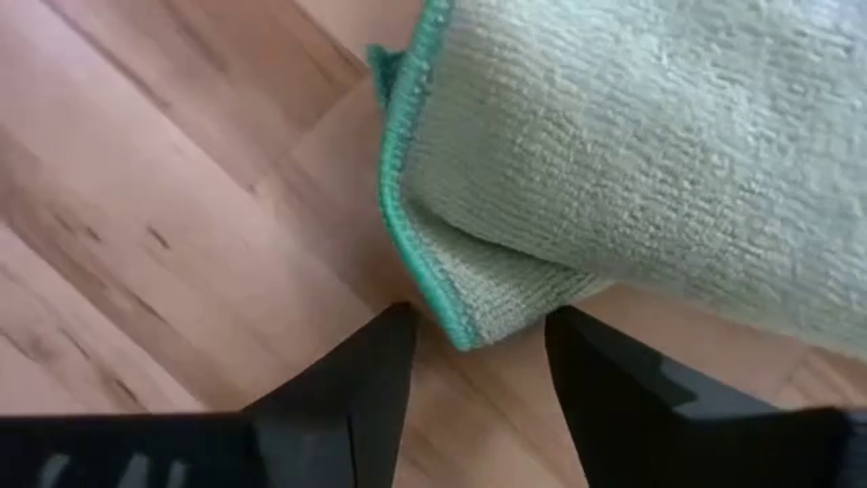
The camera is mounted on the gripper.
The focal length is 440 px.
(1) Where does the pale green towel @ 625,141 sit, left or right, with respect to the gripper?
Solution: It's right for the pale green towel @ 625,141.
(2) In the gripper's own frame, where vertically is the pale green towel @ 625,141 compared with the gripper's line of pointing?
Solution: Go 46 mm up.
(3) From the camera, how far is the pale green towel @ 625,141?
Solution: I'd say 74 mm.
